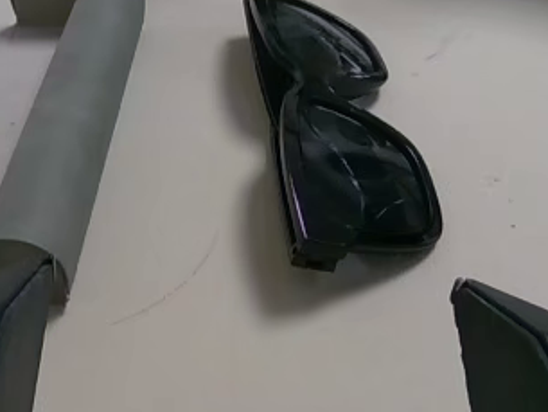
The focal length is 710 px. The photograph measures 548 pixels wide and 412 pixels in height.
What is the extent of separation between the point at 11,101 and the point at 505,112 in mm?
186

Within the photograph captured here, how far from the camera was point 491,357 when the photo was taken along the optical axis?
115 mm

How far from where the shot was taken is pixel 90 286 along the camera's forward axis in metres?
0.206

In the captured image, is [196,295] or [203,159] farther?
[203,159]

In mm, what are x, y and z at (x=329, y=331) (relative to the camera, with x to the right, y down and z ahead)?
(15, 35, 199)

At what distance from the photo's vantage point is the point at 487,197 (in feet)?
0.795

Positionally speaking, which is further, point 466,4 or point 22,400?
point 466,4

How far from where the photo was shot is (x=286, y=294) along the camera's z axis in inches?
8.20

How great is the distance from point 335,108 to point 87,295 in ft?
0.339

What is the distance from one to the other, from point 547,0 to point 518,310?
26.0cm

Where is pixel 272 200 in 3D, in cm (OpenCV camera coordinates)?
(-0.1, -0.2, 23.6)

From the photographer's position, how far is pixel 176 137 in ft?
0.845

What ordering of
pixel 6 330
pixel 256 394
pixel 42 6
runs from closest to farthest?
pixel 6 330, pixel 256 394, pixel 42 6

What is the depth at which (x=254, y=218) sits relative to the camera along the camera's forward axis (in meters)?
0.230

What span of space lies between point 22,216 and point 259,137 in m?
0.099

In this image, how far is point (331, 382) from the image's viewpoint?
18.7 centimetres

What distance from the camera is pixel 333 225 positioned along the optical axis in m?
0.204

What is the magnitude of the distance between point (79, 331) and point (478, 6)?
0.233 meters

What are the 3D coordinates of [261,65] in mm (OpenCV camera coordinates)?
(-5, -53, 276)

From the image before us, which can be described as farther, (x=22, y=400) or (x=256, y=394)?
(x=256, y=394)

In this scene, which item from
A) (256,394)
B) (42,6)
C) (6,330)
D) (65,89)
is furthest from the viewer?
(42,6)

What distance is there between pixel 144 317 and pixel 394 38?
0.568 feet

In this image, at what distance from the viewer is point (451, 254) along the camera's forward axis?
22.3 centimetres
